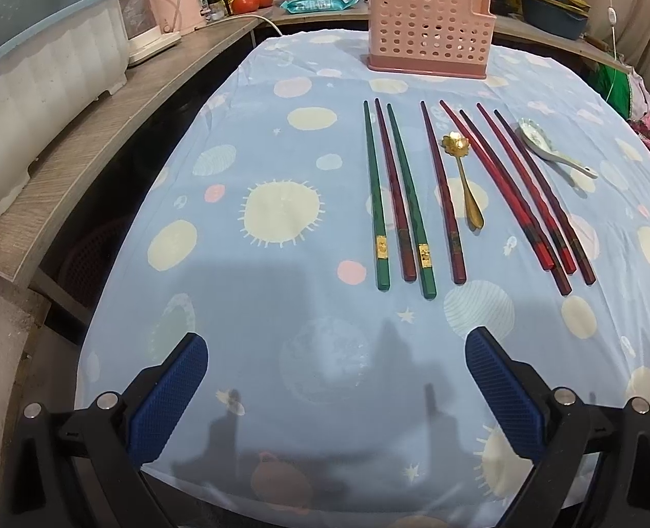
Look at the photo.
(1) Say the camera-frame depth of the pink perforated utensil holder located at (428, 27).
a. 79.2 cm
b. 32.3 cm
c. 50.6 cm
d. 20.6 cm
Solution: b.
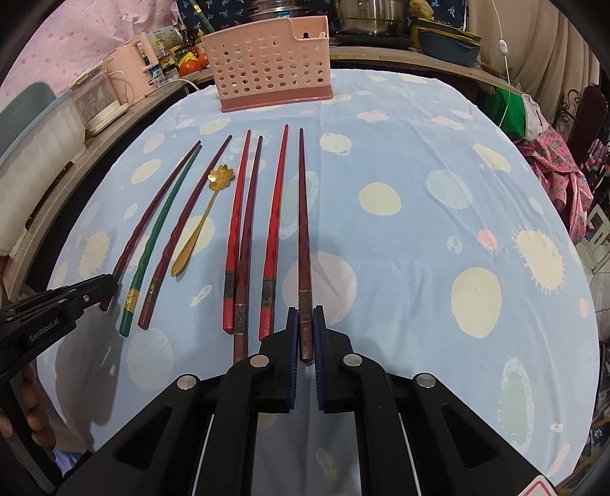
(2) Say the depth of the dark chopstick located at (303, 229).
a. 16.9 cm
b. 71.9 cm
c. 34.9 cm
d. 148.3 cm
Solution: a.
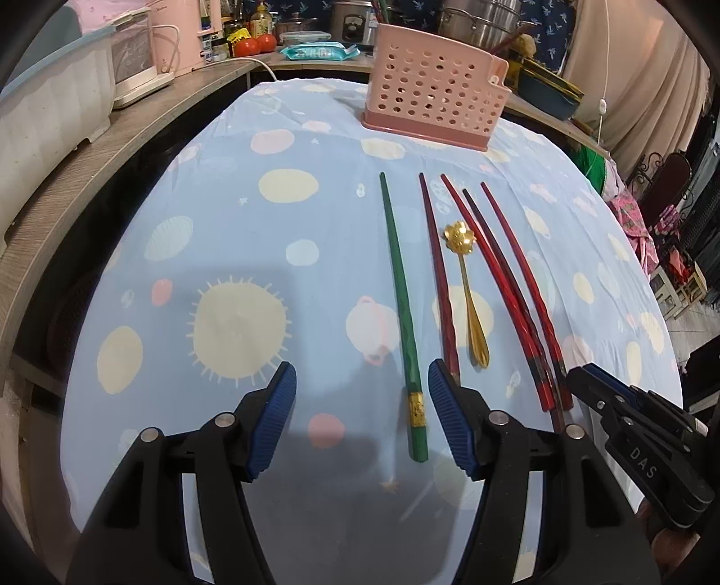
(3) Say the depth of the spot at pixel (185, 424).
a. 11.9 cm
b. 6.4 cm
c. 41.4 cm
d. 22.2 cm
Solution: a.
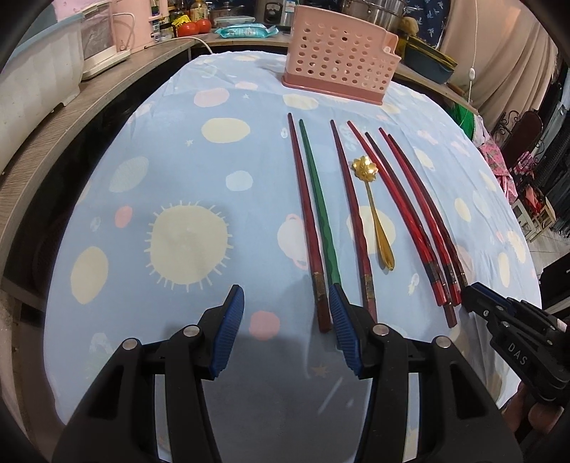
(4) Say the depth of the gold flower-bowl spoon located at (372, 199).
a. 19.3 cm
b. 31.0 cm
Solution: a.
